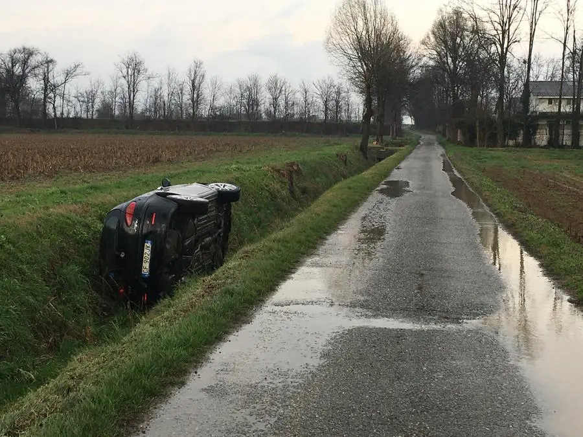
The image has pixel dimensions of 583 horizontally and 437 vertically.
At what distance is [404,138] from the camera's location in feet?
234

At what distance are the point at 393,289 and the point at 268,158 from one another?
2226 cm

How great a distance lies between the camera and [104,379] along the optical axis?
4316 mm

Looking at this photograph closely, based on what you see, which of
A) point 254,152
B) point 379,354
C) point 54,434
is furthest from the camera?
point 254,152

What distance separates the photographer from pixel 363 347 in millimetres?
5359

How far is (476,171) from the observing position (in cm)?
2844

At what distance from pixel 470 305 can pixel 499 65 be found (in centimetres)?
4898

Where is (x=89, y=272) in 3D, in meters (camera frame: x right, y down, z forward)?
(-3.06, 0.82, 8.27)

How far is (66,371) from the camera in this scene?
5.08m

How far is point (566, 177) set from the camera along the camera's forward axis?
2566 cm

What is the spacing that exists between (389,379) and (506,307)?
2.89 metres

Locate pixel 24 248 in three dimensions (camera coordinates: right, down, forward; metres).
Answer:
(-3.73, 0.42, 7.64)

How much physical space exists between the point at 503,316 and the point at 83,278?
19.0ft

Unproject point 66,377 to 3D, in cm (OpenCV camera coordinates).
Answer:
(-194, 137, 470)

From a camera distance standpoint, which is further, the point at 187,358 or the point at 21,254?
the point at 21,254

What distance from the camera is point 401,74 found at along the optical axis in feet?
167

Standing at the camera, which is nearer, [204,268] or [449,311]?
[449,311]

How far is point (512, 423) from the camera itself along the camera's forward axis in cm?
395

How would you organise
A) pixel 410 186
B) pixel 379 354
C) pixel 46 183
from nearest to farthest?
pixel 379 354 < pixel 46 183 < pixel 410 186

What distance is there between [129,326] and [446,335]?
411cm

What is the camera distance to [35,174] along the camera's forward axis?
66.1 ft

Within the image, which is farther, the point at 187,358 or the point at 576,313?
the point at 576,313

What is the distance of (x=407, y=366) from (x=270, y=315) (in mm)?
1899
